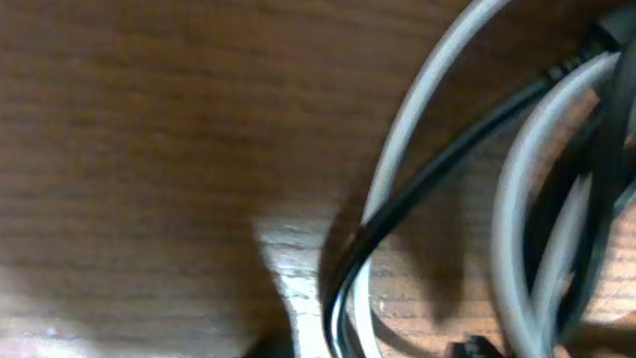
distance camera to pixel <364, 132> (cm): 8
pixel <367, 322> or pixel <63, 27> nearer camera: pixel <63, 27>
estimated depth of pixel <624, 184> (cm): 8
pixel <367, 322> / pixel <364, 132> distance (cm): 4
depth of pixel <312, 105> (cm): 8
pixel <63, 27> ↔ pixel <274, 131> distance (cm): 3
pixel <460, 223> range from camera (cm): 9
